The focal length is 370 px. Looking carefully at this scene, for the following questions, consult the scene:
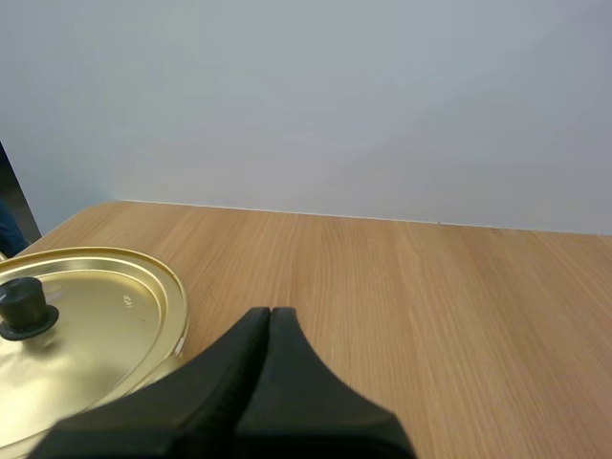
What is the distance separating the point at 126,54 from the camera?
0.429 meters

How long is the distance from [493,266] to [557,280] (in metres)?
0.063

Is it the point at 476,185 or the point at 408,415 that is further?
the point at 476,185

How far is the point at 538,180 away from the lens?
459 millimetres

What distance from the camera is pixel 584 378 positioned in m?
0.283

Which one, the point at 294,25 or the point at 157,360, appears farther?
the point at 294,25

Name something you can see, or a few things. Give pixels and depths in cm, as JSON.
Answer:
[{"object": "black knob", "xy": [23, 308], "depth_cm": 20.3}]

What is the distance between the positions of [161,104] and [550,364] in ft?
1.595

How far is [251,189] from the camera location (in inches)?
19.83

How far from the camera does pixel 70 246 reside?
16.58 inches

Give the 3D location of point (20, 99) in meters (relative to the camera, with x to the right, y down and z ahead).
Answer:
(-0.372, -0.164, 0.469)

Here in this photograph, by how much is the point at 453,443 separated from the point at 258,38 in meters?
0.415

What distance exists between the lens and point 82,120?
1.559ft

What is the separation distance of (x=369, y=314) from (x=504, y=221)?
267 millimetres

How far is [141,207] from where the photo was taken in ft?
1.688

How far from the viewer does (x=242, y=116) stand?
1.489 ft

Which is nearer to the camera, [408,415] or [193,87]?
[408,415]

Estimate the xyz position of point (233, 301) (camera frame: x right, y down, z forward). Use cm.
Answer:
(-7.4, 6.8, 34.8)
